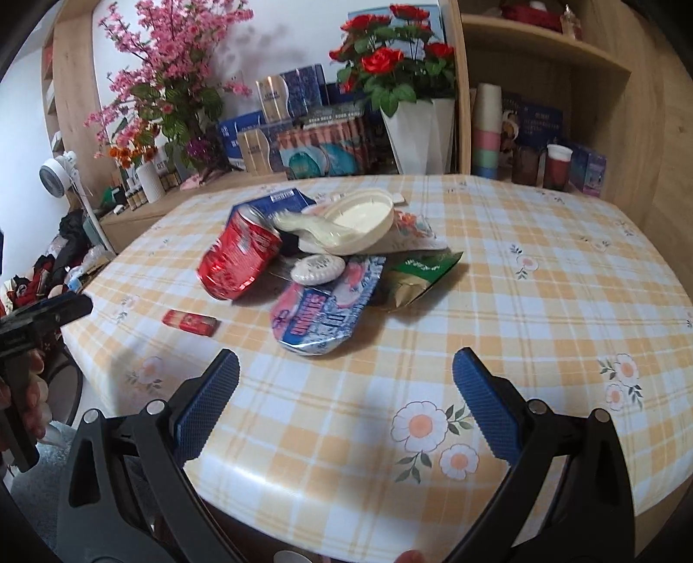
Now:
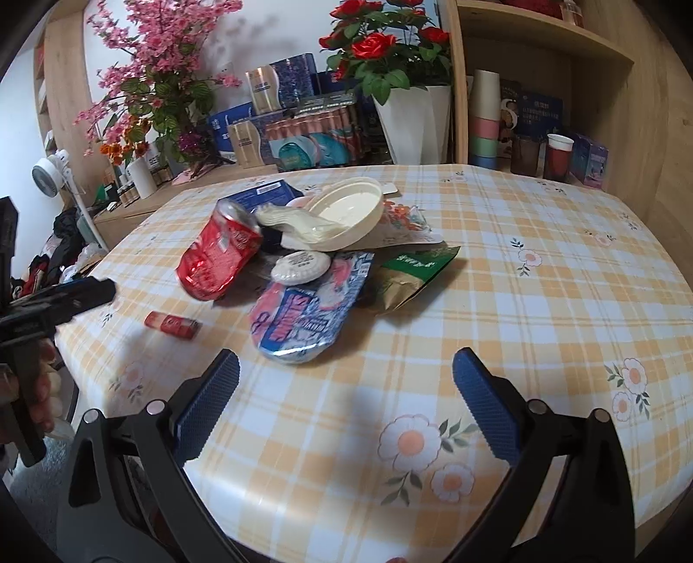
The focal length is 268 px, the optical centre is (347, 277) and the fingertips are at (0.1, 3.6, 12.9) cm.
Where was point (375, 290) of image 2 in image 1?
[387, 291]
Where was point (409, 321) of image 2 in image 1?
[417, 319]
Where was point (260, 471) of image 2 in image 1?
[281, 455]
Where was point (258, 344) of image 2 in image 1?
[279, 339]
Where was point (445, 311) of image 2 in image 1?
[449, 310]
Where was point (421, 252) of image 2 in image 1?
[427, 257]
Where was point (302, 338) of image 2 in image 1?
[322, 332]
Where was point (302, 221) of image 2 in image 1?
[319, 227]
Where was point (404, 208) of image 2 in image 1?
[411, 217]
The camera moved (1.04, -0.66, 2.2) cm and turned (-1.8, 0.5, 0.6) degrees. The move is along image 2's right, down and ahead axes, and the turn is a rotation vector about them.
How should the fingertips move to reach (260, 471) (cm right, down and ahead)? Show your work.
Same point in image 1: (281, 455)
Lens distortion: too large to triangulate
Estimated depth ≈ 13.4 cm
Right of the camera ≈ -5.7 cm
Down from the camera ≈ 12.7 cm
From the fingertips = (right, down, depth) - fingertips = (-5.7, 12.7, 13.4) - (0.1, 3.6, 12.9) = (-5.8, 9.1, 0.5) cm
Between the fingers? no
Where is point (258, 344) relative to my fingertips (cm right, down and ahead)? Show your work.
Same point in image 1: (279, 339)
Lens distortion: too large to triangulate
Estimated depth ≈ 18.9 cm
Right of the camera ≈ -6.7 cm
Down from the camera ≈ 5.1 cm
From the fingertips = (right, down, depth) - fingertips = (-6.7, 5.1, 18.9) - (0.1, 3.6, 12.9) = (-6.8, 1.5, 6.0) cm
Between the fingers? no
